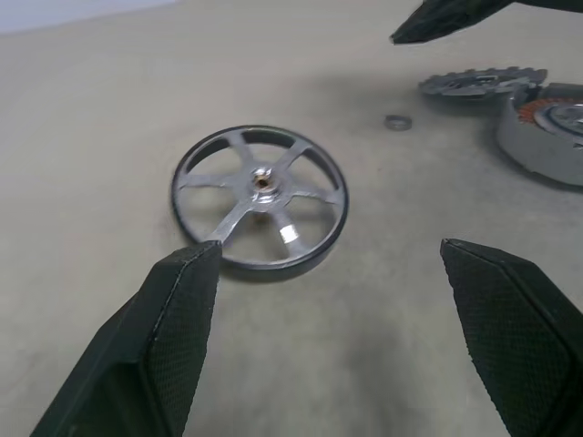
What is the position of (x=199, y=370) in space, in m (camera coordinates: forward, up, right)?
(0.082, -0.034, -0.021)

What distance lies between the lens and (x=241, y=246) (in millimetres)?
169

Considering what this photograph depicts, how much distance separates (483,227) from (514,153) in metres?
0.066

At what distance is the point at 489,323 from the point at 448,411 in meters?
0.057

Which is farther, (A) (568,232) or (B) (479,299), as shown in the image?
(A) (568,232)

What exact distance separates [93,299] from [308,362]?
0.091 meters

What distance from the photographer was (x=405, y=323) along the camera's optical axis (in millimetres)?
140

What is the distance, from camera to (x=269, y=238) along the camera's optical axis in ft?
0.563

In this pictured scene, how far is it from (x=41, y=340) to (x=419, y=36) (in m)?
0.236

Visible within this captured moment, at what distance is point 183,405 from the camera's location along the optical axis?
71 millimetres

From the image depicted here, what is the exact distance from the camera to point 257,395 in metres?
0.120

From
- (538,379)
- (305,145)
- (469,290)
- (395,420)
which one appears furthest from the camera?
(305,145)

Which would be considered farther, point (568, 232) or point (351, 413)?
point (568, 232)

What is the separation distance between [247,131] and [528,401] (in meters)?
0.139

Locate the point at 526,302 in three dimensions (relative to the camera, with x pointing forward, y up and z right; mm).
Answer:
(66, -15, 43)

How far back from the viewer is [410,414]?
0.381 feet

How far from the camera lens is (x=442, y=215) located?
0.183 meters

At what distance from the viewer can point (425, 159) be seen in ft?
0.718

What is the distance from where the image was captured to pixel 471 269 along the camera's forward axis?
0.086 meters

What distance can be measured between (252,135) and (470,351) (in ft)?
0.405

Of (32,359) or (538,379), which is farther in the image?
(32,359)

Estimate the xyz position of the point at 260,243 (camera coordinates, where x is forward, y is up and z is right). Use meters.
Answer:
(0.169, -0.010, -0.015)

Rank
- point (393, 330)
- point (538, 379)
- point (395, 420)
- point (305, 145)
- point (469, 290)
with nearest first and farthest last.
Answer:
point (538, 379), point (469, 290), point (395, 420), point (393, 330), point (305, 145)
